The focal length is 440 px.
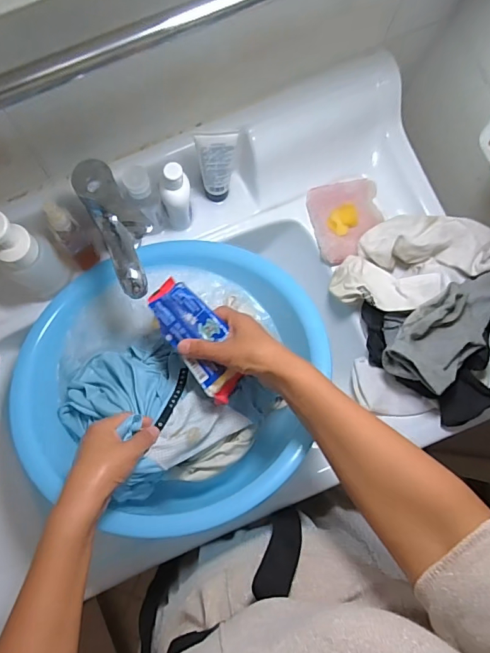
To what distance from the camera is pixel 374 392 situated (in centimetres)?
59.1

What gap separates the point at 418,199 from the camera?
0.64m

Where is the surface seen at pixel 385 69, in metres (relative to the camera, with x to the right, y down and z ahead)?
(0.178, -0.326, 0.614)

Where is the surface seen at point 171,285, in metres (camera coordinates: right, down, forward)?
(-0.087, -0.046, 0.515)

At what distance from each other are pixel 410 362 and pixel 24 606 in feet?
1.50

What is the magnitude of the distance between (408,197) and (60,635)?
64.3 cm

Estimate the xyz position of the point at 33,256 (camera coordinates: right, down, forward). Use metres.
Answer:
(-0.246, -0.080, 0.506)

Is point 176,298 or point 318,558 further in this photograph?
point 176,298

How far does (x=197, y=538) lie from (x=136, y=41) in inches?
19.82

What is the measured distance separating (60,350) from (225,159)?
0.32 metres

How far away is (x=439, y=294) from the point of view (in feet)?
1.85

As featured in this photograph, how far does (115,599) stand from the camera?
2.782 feet

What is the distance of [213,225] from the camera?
64.8 cm

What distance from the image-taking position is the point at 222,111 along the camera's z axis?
58.4 centimetres

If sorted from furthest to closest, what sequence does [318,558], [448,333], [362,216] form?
[362,216], [448,333], [318,558]

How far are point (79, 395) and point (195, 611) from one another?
289 mm

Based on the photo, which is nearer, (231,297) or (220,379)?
(220,379)

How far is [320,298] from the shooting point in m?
0.66

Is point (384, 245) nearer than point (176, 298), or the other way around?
point (176, 298)

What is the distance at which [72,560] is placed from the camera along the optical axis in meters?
0.34

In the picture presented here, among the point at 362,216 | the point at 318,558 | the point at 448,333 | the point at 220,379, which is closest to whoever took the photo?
the point at 318,558

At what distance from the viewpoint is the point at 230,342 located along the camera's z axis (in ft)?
1.54

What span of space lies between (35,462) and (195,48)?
0.49m
